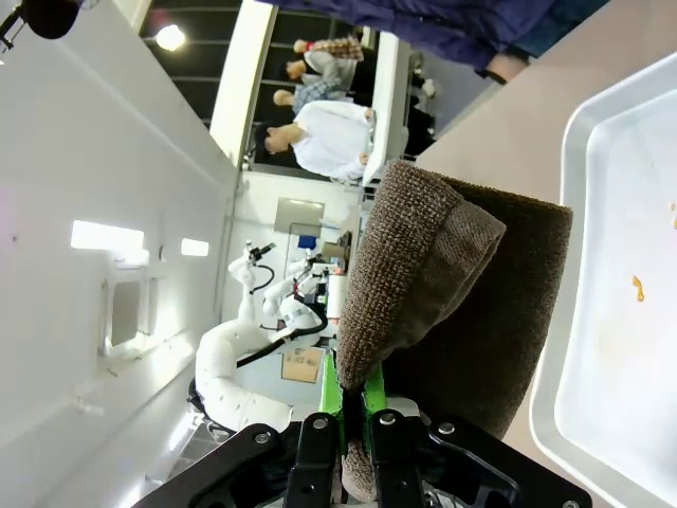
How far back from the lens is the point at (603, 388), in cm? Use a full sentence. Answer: Seen from the camera, the point at (603, 388) lies at a depth of 28.3 cm.
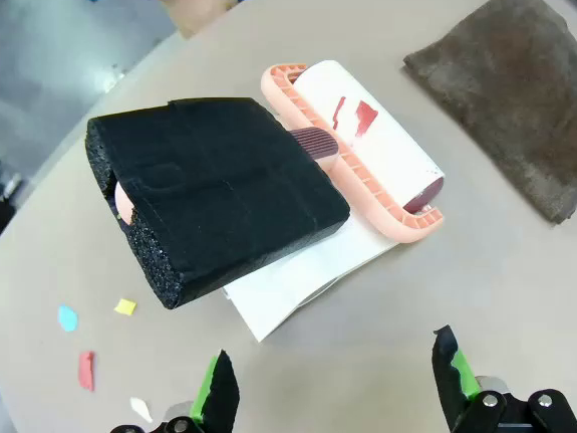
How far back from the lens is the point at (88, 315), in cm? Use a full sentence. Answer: Seen from the camera, the point at (88, 315) lies at a depth of 27.3 cm.
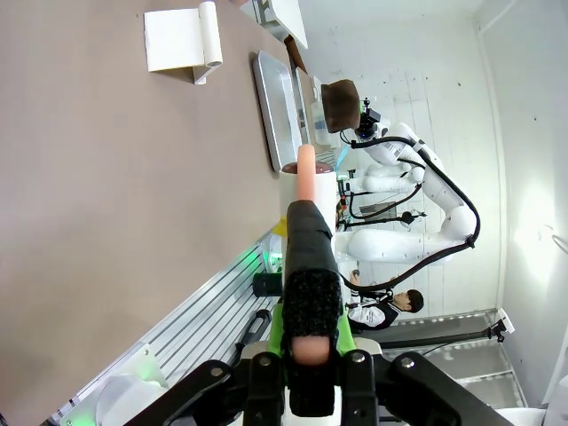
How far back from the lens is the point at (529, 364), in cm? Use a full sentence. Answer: Seen from the camera, the point at (529, 364) lies at a depth of 230.3 cm.
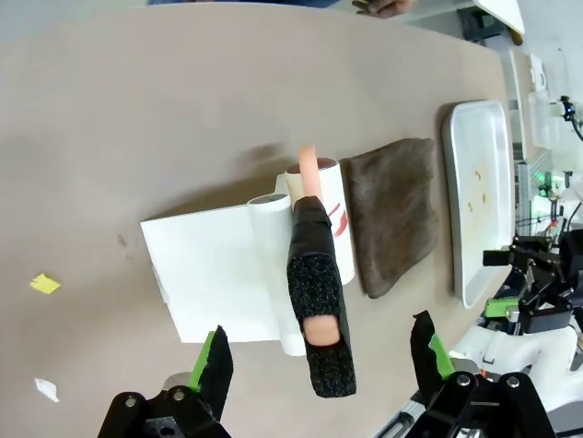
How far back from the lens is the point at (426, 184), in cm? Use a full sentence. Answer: Seen from the camera, the point at (426, 184) lies at a depth of 42.4 cm.
